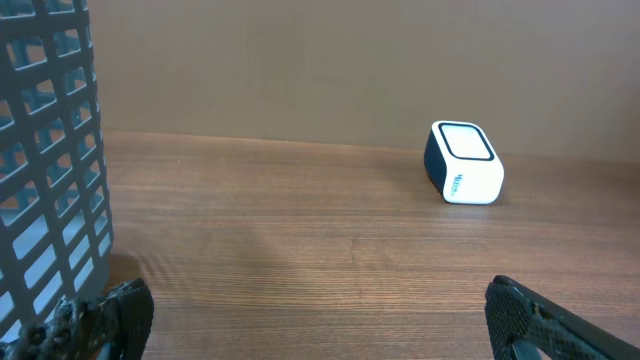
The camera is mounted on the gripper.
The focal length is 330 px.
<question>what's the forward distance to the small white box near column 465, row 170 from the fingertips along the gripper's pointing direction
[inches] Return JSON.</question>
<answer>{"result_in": 13.8}</answer>
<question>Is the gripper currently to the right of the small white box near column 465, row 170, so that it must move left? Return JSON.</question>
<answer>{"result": false}</answer>
